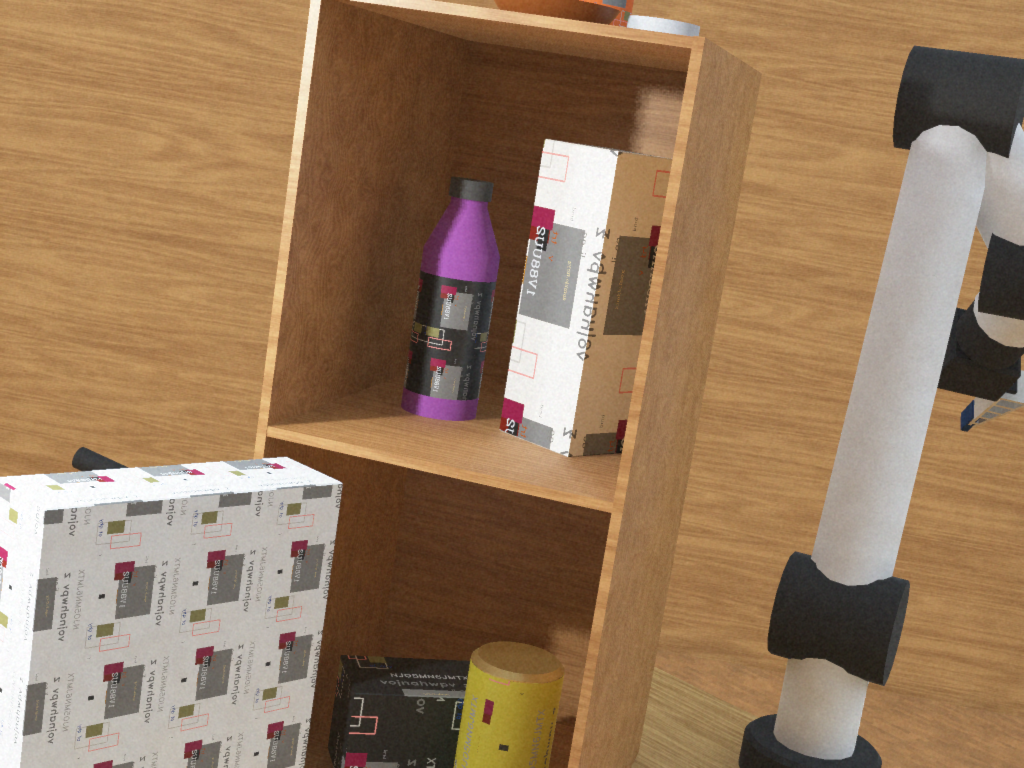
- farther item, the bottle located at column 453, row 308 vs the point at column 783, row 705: the point at column 783, row 705
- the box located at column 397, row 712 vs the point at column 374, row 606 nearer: the box located at column 397, row 712
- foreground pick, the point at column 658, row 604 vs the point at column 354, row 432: the point at column 354, row 432
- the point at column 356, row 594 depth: 115.6 centimeters
